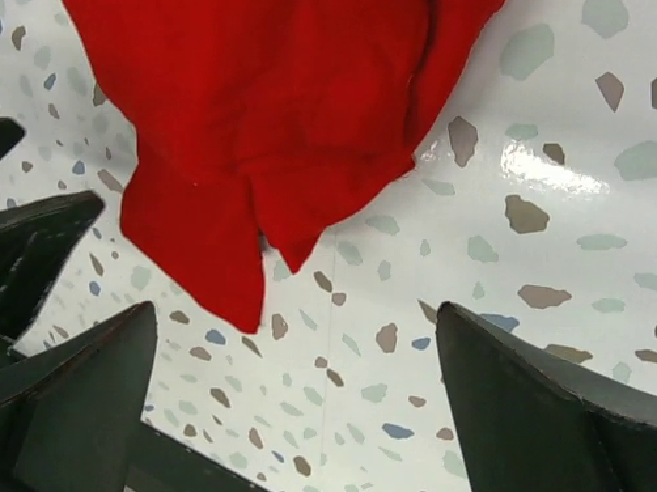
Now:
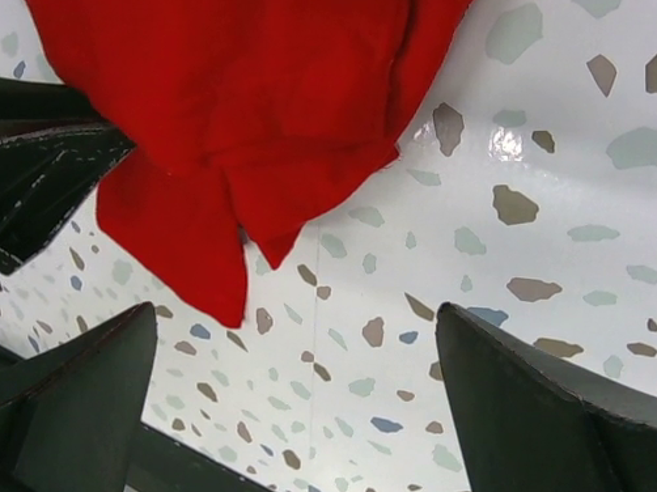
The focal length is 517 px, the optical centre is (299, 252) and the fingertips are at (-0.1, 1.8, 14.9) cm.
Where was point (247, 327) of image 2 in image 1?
[262, 333]
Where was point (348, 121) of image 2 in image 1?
[370, 131]
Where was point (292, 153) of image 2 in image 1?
[315, 162]
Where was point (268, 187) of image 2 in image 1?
[291, 194]
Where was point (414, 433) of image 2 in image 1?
[424, 439]
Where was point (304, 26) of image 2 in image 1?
[330, 43]
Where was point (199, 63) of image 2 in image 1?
[231, 76]
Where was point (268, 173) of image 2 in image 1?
[292, 180]
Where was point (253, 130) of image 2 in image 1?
[278, 140]
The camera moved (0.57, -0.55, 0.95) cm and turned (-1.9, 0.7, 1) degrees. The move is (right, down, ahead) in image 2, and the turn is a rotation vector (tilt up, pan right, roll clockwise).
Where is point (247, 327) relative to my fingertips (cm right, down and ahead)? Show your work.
Match in image 1: (262, 333)
Lens distortion: small
With the camera's turn undone = (262, 333) rotated by (1.9, -0.7, -1) degrees = (257, 316)
Disparity in y = 316 - 327 = -11 px
Pixels from centre = 316 - 252 = 64 px
Depth = (focal length * move down - pixels from centre * move ahead) / disparity = (517 * (-0.55) - 64 * 0.95) / (-11) = (-284.35 - 60.8) / (-11) = -345.15 / (-11) = 31.4 cm
Right of the camera = (x - centre x) * depth / focal length = (247 - 299) * 31.4 / 517 = -3.2 cm
Down from the camera = (y - centre y) * depth / focal length = (327 - 252) * 31.4 / 517 = 4.6 cm
Offset = (right, down, depth) - fingertips = (-3.2, 4.6, 31.4) - (-0.1, 1.8, 14.9) = (-3.1, 2.8, 16.5) cm
Between the fingers? no
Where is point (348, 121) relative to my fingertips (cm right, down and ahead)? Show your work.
Match in image 1: (370, 131)
Lens distortion: small
With the camera's turn undone = (370, 131) rotated by (1.9, -0.7, -1) degrees = (362, 112)
Disparity in x = 362 - 348 = 14 px
Pixels from centre = 362 - 299 = 63 px
Depth = (focal length * move right - pixels from centre * move ahead) / disparity = (517 * 0.57 - 63 * 0.95) / 14 = (294.69 - 59.85) / 14 = 234.84 / 14 = 16.8 cm
Right of the camera = (x - centre x) * depth / focal length = (348 - 299) * 16.8 / 517 = 1.6 cm
Down from the camera = (y - centre y) * depth / focal length = (121 - 252) * 16.8 / 517 = -4.3 cm
Offset = (right, down, depth) - fingertips = (1.6, -4.3, 16.8) - (-0.1, 1.8, 14.9) = (1.7, -6.1, 1.9) cm
Between the fingers? no
